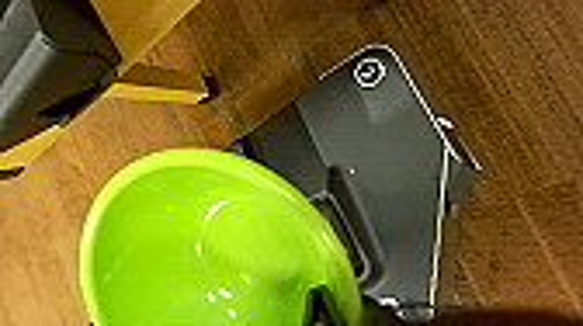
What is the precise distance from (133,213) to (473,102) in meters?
0.840

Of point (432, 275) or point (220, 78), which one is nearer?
point (432, 275)

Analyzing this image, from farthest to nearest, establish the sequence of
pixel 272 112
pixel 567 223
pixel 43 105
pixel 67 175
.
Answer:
1. pixel 67 175
2. pixel 272 112
3. pixel 567 223
4. pixel 43 105

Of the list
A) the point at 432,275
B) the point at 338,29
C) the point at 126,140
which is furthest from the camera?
the point at 126,140

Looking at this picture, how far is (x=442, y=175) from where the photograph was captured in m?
0.542

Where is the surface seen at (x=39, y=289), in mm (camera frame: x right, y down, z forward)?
(-1691, 855, 2107)

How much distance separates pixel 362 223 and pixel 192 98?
29.86 inches

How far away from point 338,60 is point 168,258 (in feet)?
2.833

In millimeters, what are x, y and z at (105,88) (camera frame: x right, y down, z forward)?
(-224, -91, 379)

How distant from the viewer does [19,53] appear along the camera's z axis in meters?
0.257

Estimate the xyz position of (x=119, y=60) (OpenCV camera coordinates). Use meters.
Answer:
(-0.200, -0.120, 0.367)

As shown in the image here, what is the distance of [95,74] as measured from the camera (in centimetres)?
33.1

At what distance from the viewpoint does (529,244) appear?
751 millimetres

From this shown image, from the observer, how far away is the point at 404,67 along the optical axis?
57.5cm

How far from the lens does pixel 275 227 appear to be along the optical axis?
165mm

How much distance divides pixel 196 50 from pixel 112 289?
3.903ft

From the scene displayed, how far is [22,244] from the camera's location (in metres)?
2.179

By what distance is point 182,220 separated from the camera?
164mm

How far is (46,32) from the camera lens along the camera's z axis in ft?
0.802

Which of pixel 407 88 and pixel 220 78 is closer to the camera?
pixel 407 88

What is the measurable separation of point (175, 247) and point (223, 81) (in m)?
1.054

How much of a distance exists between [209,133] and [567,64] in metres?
1.060
